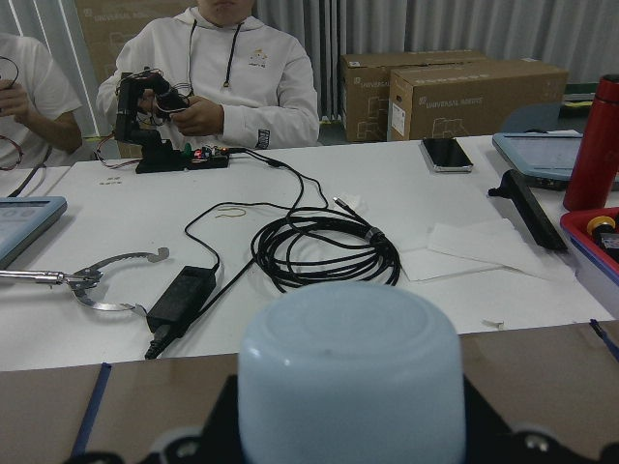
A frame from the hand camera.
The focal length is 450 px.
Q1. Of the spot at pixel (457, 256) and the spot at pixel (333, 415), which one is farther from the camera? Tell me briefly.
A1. Farther: the spot at pixel (457, 256)

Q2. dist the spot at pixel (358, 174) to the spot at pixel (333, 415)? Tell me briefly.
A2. I get 847 mm.

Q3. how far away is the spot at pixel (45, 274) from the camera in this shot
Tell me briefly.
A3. Roughly 630 mm.

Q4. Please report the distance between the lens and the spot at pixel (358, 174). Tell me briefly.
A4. 922 mm.

